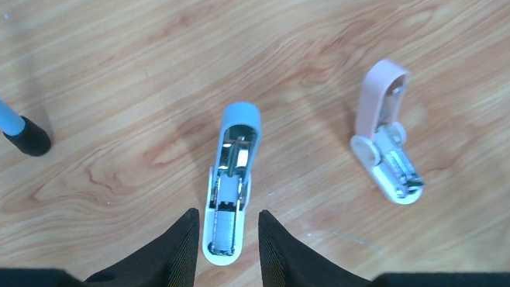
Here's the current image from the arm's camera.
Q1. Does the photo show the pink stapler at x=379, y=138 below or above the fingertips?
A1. The pink stapler at x=379, y=138 appears above the fingertips in the photo.

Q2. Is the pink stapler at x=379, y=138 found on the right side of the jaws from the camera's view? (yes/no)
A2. yes

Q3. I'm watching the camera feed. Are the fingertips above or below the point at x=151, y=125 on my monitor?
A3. In the picture, the fingertips are below the point at x=151, y=125.

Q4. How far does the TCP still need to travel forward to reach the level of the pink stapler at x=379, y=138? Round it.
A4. The axial distance from the jaws to the pink stapler at x=379, y=138 is 9cm.

